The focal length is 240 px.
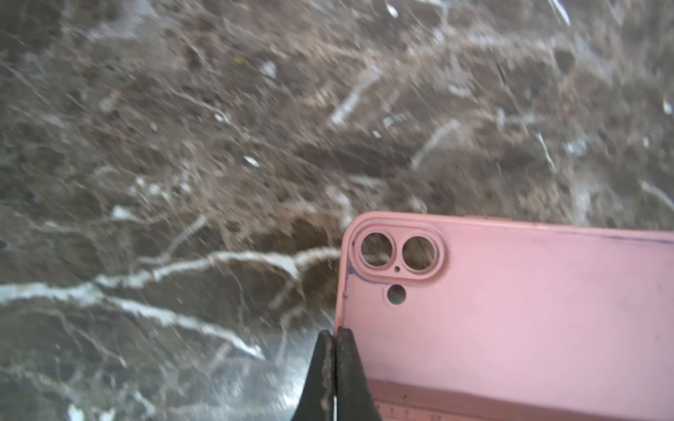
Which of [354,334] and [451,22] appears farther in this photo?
[451,22]

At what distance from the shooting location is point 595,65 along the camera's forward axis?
160 millimetres

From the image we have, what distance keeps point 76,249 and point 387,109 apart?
178mm

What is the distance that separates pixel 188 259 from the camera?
0.404ft

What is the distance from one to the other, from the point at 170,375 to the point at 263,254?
7.2cm

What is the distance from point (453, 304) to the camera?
9.9 cm

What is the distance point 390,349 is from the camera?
0.098m

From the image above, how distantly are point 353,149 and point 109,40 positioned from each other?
13.9 cm

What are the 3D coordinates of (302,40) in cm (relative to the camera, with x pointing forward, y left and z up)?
(13.6, 1.8, 9.2)

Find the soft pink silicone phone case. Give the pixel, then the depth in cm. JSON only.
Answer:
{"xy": [511, 309], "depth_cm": 9.9}

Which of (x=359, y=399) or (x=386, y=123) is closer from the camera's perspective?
(x=359, y=399)

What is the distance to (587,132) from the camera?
0.157 metres

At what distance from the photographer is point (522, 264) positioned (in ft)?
0.329

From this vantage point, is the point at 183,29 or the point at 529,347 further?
the point at 183,29

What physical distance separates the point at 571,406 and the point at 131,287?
0.673ft

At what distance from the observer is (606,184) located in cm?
15.6

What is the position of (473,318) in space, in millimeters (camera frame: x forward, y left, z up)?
(99, -58, -42)

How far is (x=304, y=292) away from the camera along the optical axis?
12.9cm
